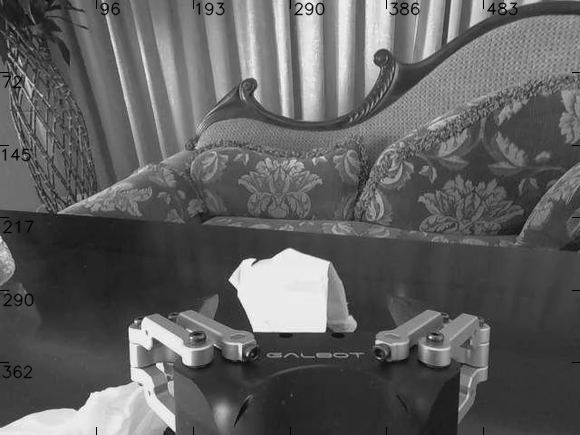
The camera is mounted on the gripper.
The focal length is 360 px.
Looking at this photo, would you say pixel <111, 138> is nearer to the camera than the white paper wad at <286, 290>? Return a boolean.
False
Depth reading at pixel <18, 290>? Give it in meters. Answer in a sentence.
The camera sees pixel <18, 290> at a depth of 0.325 meters.
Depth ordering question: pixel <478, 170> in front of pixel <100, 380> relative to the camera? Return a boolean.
False
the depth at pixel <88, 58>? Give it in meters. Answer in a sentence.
Pixel <88, 58> has a depth from the camera of 2.252 meters.
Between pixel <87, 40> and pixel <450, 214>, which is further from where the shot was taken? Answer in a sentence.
Of the pair pixel <450, 214> and pixel <87, 40>, the one farther out is pixel <87, 40>.
